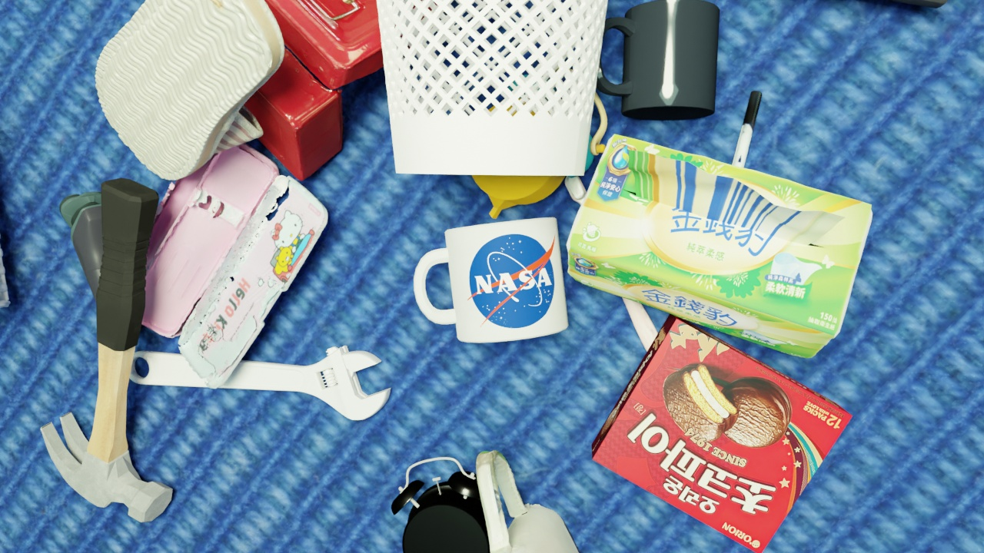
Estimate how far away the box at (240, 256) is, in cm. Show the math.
Edges: (270, 160), (158, 334)
Real size across the view ≈ 19.0 cm
Size in the image = √((270 - 158)² + (334 - 160)²) = 207 px
Focal length ≈ 710 px
Depth = focal length × real size / size in the image = 710 × 19.0 / 207 = 65.2 cm
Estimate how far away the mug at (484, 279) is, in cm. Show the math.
Edges: (413, 279), (564, 279)
Real size across the view ≈ 12.3 cm
Size in the image = 564 - 413 = 151 px
Depth = focal length × real size / size in the image = 710 × 12.3 / 151 = 57.8 cm
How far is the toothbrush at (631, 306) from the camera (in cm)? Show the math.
Edges: (570, 176), (652, 343)
Real size across the view ≈ 15.7 cm
Size in the image = √((652 - 570)² + (343 - 176)²) = 186 px
Depth = focal length × real size / size in the image = 710 × 15.7 / 186 = 59.9 cm
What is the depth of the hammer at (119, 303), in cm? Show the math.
Edges: (117, 179), (134, 519)
Real size across the view ≈ 30.8 cm
Size in the image = √((134 - 117)² + (519 - 179)²) = 340 px
Depth = focal length × real size / size in the image = 710 × 30.8 / 340 = 64.3 cm
